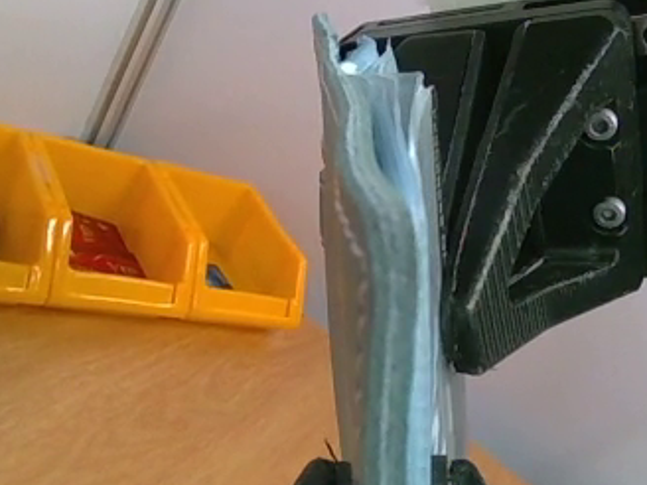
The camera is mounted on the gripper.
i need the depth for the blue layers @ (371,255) Approx. 0.077 metres
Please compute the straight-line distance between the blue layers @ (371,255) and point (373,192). Approx. 0.006 metres
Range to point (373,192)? Approx. 0.078 metres
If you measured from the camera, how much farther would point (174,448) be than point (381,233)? Approx. 0.497 metres
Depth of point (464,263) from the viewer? Approx. 0.129 metres
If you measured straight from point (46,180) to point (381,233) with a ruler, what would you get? Approx. 0.612 metres
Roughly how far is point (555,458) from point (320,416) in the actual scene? Approx. 0.279 metres
